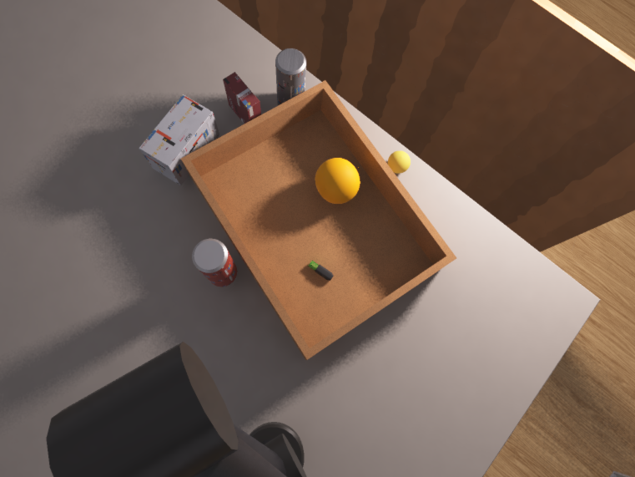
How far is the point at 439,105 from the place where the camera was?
1192mm

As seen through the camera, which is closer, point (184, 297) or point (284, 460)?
point (284, 460)

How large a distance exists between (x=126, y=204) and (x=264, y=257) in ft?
0.90

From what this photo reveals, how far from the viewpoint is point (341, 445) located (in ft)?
2.38

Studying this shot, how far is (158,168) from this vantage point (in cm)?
80.9

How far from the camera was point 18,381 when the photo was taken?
72.4cm

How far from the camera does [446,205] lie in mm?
852

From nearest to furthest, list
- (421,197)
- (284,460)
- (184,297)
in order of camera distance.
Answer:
(284,460) → (184,297) → (421,197)

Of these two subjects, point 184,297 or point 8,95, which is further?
point 8,95

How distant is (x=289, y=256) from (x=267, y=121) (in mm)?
247

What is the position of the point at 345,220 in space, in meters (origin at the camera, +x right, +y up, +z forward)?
(0.052, 0.033, 0.828)

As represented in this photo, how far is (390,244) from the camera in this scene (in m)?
0.82

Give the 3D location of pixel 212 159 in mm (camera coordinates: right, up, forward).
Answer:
(-191, 143, 807)

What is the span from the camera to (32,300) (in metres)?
0.76

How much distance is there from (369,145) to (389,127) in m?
0.69

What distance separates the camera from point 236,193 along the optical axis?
830mm

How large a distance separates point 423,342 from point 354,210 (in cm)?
26.8

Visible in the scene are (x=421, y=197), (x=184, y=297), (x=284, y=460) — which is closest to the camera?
(x=284, y=460)

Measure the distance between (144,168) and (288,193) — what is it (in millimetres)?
274

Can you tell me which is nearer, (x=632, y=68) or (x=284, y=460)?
(x=284, y=460)

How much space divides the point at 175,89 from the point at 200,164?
19.9 cm

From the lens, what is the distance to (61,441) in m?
0.24

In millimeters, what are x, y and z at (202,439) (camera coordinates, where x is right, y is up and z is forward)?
(-64, -111, 245)
